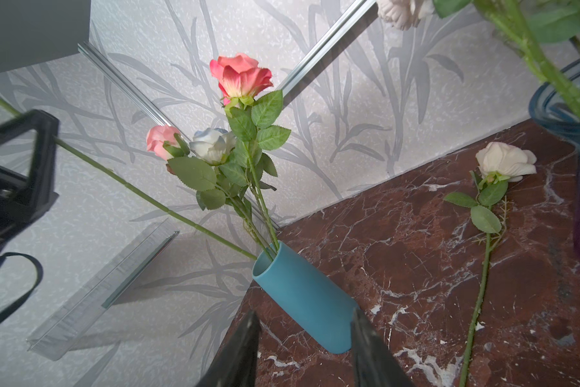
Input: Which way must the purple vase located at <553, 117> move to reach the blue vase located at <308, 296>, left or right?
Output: Left.
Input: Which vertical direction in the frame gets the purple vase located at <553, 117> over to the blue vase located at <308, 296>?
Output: Down.
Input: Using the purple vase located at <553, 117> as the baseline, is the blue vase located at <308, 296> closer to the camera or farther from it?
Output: Farther.
